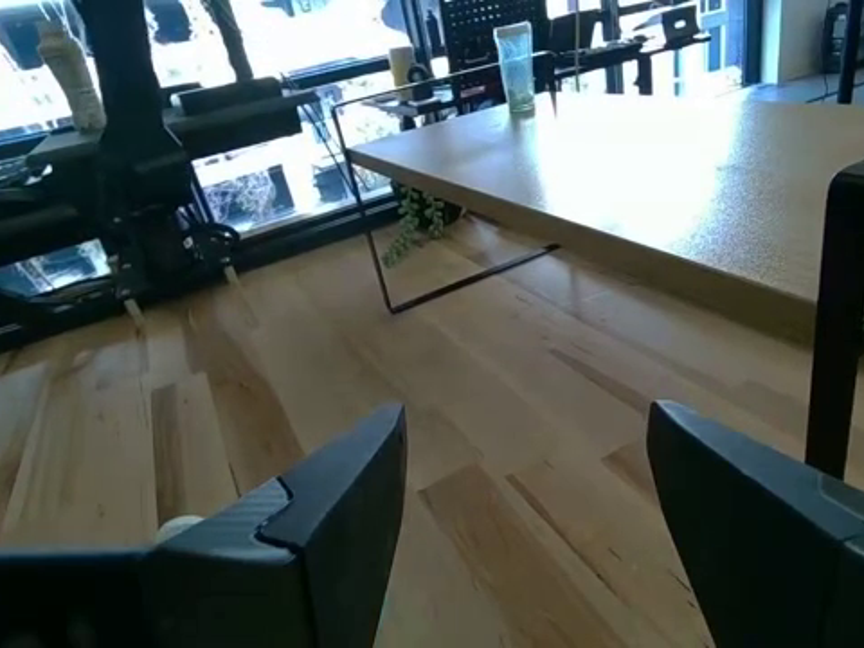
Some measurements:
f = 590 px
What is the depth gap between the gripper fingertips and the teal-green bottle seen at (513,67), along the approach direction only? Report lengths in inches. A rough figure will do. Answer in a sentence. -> The fingertips would draw level with the teal-green bottle seen at (513,67) after a forward move of 16 in.
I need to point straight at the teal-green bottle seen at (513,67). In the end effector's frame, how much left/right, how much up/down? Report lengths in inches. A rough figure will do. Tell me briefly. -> It's 1 in right and 3 in up.
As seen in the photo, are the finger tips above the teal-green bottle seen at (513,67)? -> No.
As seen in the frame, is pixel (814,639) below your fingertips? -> Yes.
